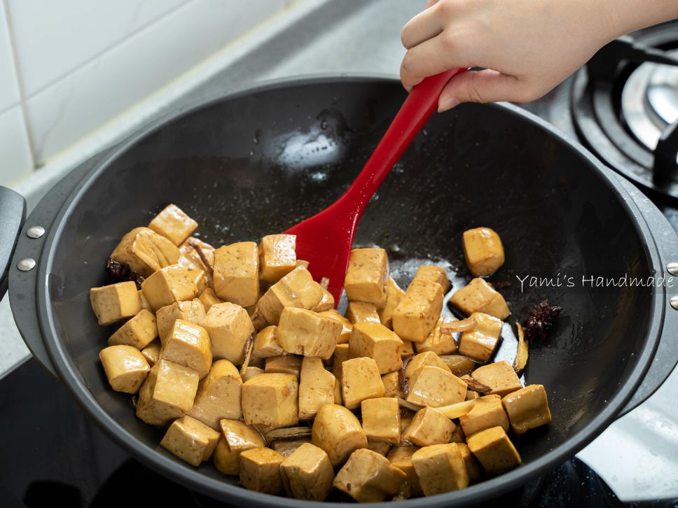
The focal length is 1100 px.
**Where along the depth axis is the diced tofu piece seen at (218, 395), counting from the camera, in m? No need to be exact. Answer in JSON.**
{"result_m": 0.54}

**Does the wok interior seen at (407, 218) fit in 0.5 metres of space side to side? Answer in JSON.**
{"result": true}

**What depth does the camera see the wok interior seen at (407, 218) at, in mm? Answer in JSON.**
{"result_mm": 656}

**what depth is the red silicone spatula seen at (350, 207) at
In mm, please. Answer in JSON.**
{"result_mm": 608}

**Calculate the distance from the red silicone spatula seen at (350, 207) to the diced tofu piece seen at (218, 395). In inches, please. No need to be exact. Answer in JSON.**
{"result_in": 5}

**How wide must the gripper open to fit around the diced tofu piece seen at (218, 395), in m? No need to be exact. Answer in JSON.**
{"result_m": 0.02}

